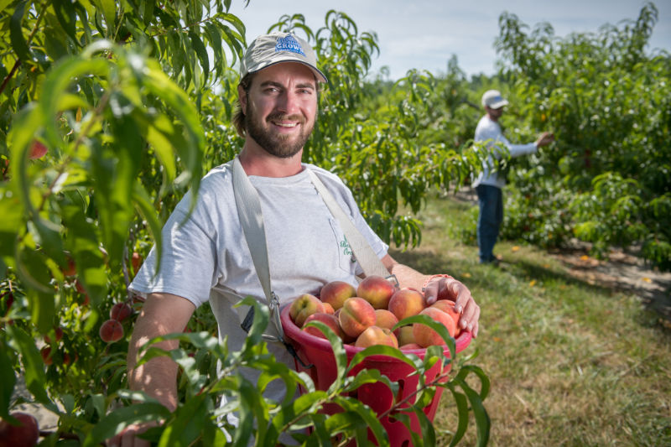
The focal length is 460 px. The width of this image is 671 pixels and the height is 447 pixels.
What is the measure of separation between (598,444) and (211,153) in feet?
7.60

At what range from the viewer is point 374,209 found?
2555mm

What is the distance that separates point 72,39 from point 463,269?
180 inches

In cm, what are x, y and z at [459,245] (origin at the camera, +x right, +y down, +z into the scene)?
(163, 29, 604)

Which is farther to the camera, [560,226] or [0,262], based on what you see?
[560,226]

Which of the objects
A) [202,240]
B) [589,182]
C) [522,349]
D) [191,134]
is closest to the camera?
[191,134]

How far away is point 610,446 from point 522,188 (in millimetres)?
4108

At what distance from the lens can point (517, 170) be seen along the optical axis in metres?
5.70

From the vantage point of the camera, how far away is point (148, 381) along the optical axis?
93 centimetres

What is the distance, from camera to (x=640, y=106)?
4.38 metres

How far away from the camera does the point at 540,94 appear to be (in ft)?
16.4

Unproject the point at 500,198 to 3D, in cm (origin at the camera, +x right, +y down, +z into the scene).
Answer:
(179, -27, 500)

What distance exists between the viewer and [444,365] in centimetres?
71

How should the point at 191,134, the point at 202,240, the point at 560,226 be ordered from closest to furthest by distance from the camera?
the point at 191,134
the point at 202,240
the point at 560,226

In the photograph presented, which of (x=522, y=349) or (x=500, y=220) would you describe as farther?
(x=500, y=220)

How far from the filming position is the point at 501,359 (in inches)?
121

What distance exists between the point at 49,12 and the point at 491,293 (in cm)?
405

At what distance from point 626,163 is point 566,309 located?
64.2 inches

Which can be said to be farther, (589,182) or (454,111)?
(454,111)

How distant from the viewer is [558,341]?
10.8ft

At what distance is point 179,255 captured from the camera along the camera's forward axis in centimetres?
116

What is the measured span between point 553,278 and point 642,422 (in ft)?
7.62

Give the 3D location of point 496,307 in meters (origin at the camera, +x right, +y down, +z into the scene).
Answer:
(1.36, 0.71, 3.89)
